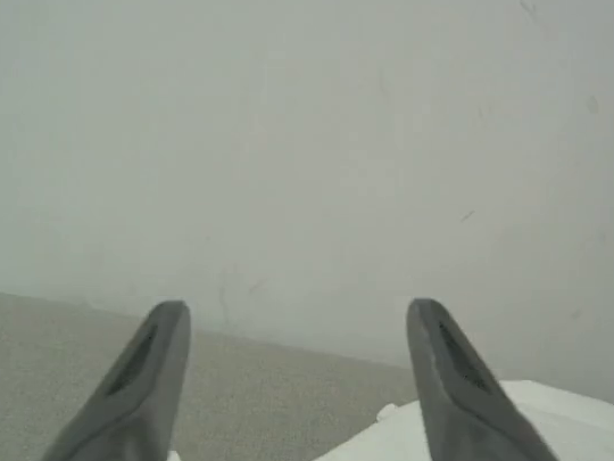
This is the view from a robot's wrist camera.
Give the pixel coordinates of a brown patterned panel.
Not in the image.
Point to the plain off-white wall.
column 323, row 68
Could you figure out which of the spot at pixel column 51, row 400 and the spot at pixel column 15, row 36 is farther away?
spot at pixel column 15, row 36
